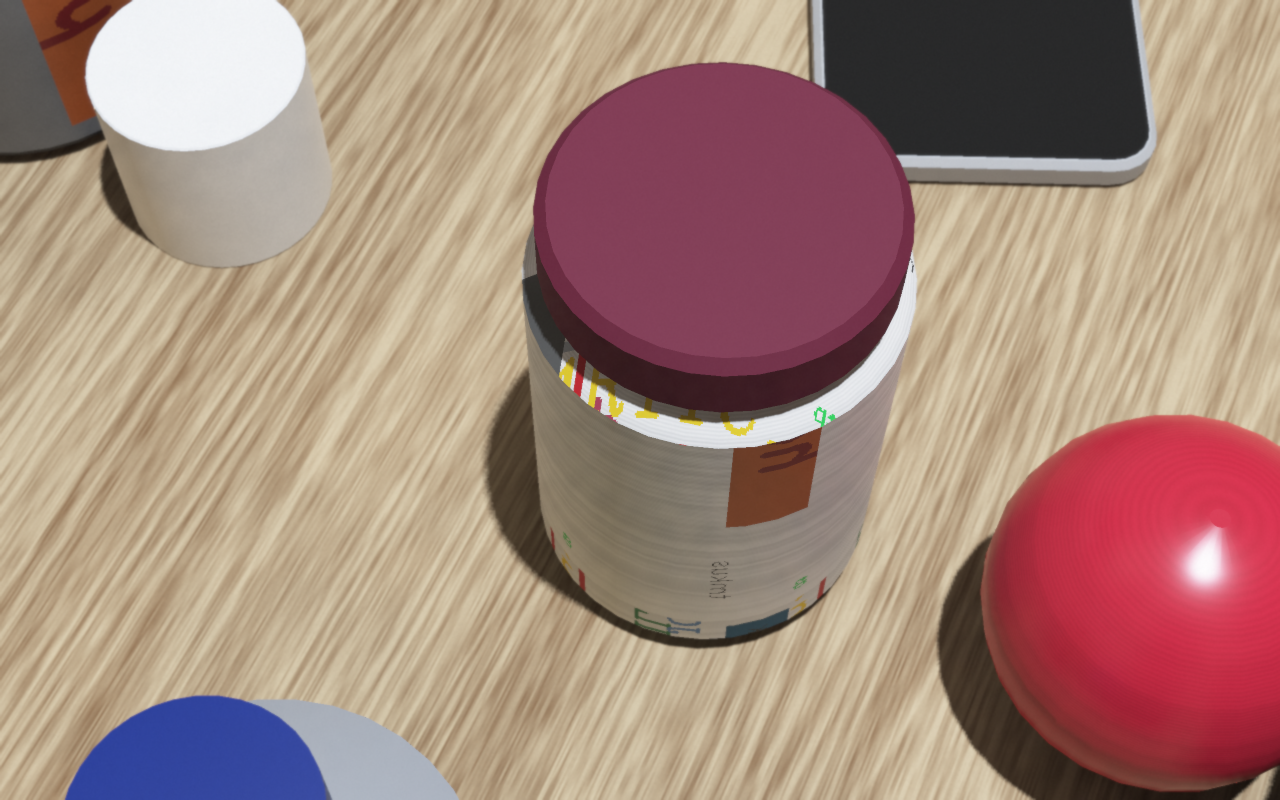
I'm wondering whether the jar is less wide than 100 millimeters.
Answer:
Yes.
How far is it from the ball at (1145,602) over to the jar at (714,342)?
Answer:
86 millimeters.
what depth is the jar at
Answer:
291 millimeters.
